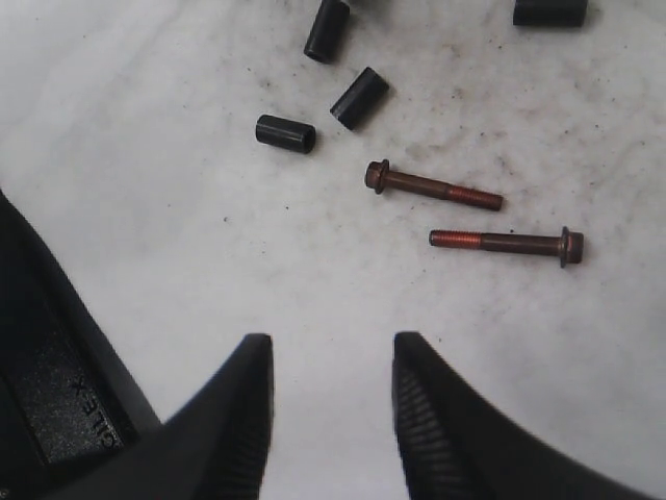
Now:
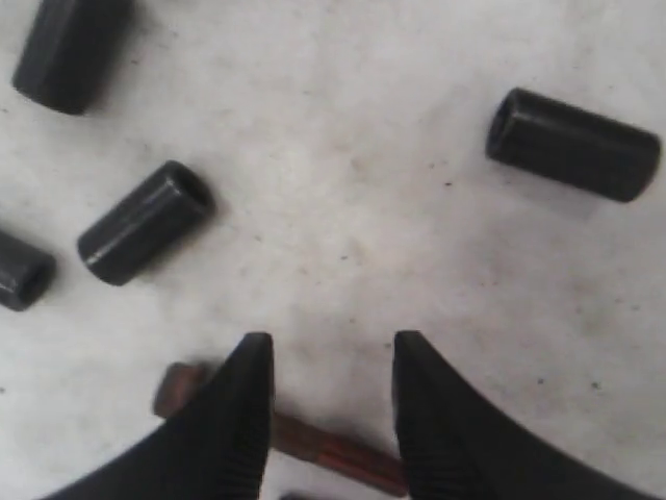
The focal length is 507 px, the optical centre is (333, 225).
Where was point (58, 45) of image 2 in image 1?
[322, 28]
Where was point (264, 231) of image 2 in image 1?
[412, 95]
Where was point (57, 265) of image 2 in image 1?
[316, 135]
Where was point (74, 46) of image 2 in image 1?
[328, 27]
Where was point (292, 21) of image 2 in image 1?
[417, 0]
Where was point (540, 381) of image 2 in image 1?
[570, 134]
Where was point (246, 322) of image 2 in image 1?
[406, 142]
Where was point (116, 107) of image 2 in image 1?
[342, 58]
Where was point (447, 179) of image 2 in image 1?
[499, 44]
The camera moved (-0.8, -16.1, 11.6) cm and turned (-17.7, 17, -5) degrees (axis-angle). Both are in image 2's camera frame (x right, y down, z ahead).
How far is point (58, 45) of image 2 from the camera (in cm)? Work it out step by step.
In image 1: (322, 28)
Lens distortion: small
With the camera's turn undone = (322, 28) rotated by (17.7, -17, 5) degrees = (177, -211)
Parallax in y = -211 - 45 = -256 px
Pixels from centre = -211 - 225 = -436 px
Depth = (focal length * move down - pixels from centre * move ahead) / parallax = (507 * (-16.1) - (-436) * 11.6) / (-256) = (-8162.7 - (-5057.6)) / (-256) = -3105.1 / (-256) = 12.1 cm
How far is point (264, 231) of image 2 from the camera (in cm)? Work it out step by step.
In image 1: (412, 95)
Lens distortion: small
With the camera's turn undone = (412, 95) rotated by (17.7, -17, 5) degrees = (280, -90)
Parallax in y = -90 - 231 = -321 px
Pixels from centre = -90 - 225 = -315 px
Depth = (focal length * move down - pixels from centre * move ahead) / parallax = (507 * (-16.1) - (-315) * 11.6) / (-321) = (-8162.7 - (-3654)) / (-321) = -4508.7 / (-321) = 14.0 cm
